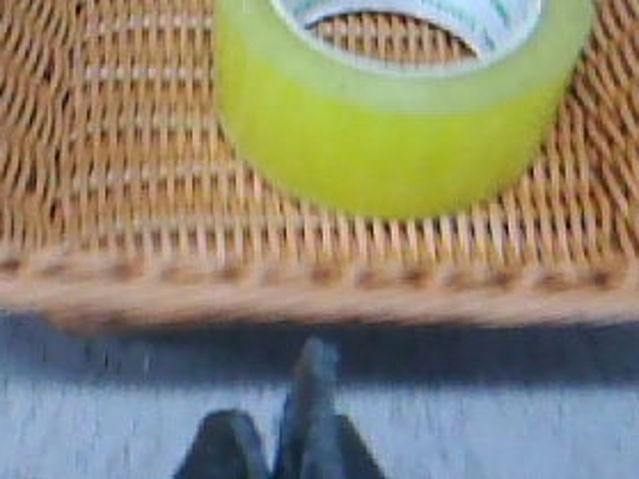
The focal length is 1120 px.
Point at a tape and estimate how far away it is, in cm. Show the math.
Location: (356, 134)
Endpoints: (216, 40), (585, 40)
Span in pixels = 585 − 216 = 369 px
True span ≈ 10.3 cm
Distance = focal length × true span / span in pixels = 1120 × 10.3 / 369 = 31.3 cm
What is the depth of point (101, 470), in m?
0.30
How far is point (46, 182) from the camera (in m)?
0.33
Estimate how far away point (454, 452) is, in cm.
30.5
